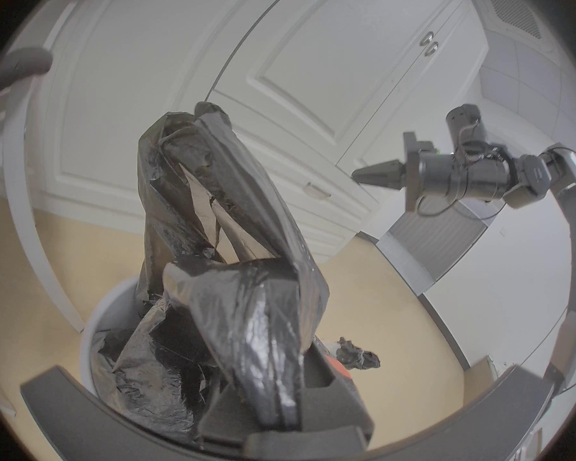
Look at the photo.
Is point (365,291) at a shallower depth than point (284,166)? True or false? False.
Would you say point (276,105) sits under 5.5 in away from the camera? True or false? False.
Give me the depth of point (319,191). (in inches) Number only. 21.6
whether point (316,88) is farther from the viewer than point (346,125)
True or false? False.
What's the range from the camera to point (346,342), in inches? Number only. 15.0
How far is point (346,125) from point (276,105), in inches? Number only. 8.6
